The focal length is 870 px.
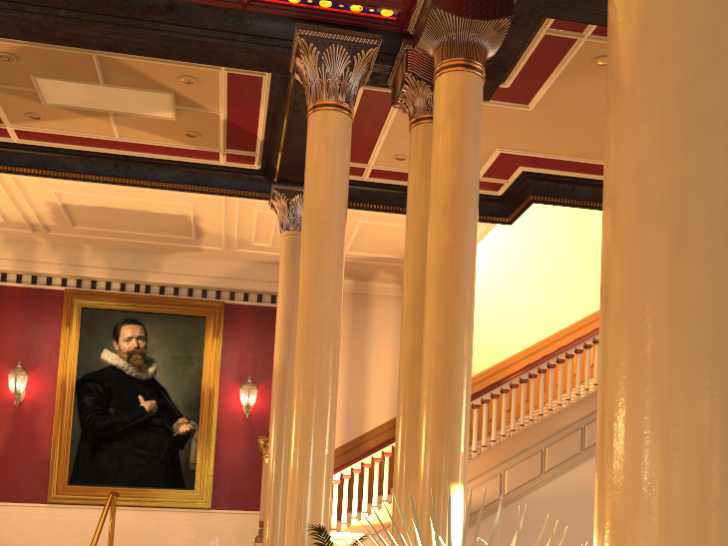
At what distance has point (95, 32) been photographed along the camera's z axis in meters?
7.35

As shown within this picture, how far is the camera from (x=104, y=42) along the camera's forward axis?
748cm

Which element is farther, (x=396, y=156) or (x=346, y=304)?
(x=346, y=304)

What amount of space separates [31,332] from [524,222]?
28.6 feet

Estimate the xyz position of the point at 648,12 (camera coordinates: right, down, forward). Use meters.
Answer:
(0.35, -0.32, 1.16)

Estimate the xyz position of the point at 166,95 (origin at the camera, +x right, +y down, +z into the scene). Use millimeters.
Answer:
(-1935, -1669, 8963)

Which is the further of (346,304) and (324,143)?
(346,304)

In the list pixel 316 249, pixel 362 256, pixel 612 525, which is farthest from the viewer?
pixel 362 256

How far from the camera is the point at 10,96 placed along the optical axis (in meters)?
9.17

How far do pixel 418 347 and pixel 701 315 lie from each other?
18.9 feet

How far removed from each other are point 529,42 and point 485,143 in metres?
2.05

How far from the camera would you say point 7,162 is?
10.3 meters

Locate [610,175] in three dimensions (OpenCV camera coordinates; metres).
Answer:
(0.33, -0.13, 1.18)

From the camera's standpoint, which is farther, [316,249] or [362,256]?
[362,256]

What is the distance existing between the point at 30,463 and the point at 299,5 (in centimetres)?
931

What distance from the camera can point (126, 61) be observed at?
8391 mm

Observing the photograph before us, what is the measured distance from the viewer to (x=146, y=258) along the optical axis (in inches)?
567

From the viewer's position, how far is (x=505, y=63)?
7.45 meters

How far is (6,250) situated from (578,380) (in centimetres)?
903

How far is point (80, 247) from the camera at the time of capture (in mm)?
14270

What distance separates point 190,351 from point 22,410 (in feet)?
9.11

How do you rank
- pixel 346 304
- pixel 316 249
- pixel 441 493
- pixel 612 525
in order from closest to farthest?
pixel 612 525 < pixel 441 493 < pixel 316 249 < pixel 346 304

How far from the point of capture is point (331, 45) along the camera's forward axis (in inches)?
280
